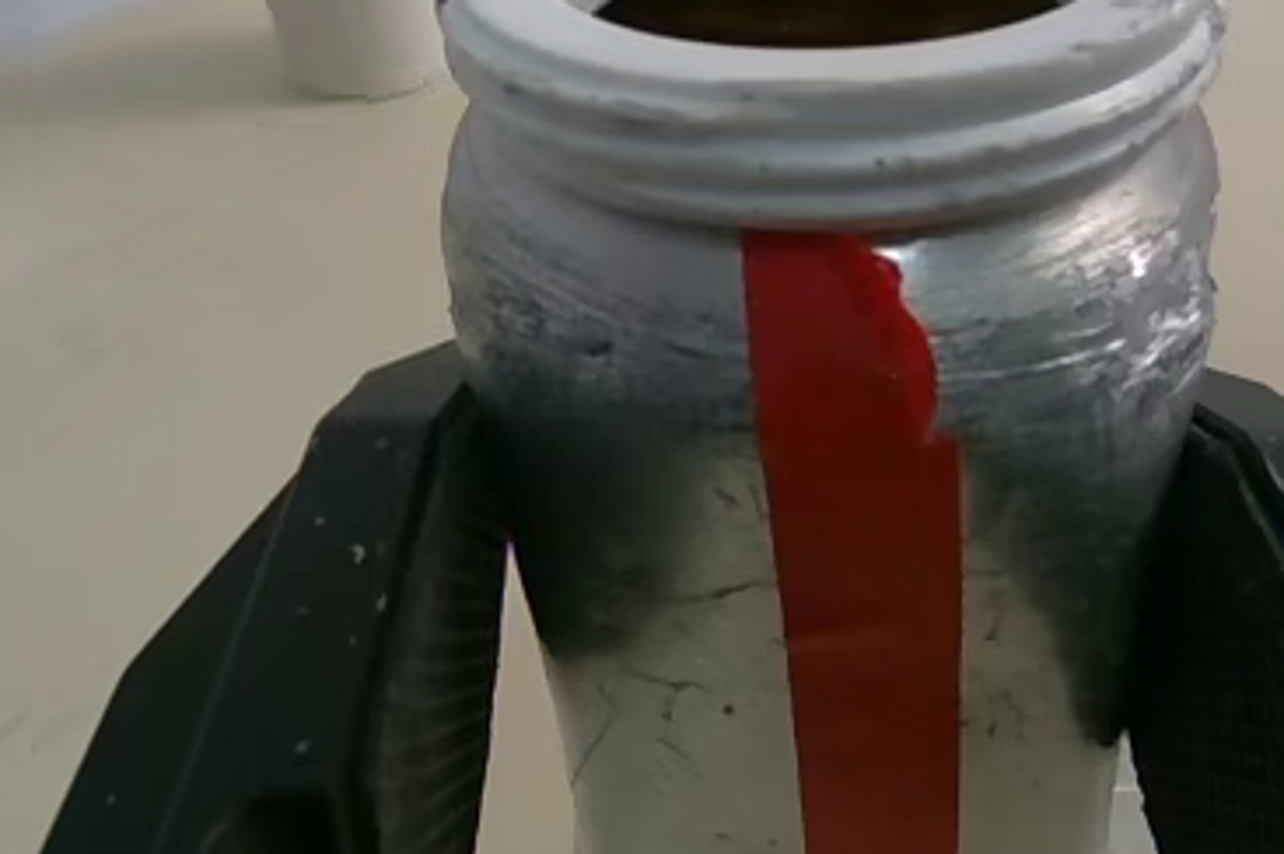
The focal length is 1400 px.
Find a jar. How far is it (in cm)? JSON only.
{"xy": [830, 327], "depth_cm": 6.4}
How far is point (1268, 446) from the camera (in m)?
0.08
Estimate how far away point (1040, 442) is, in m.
0.07
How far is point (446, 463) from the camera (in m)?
0.08
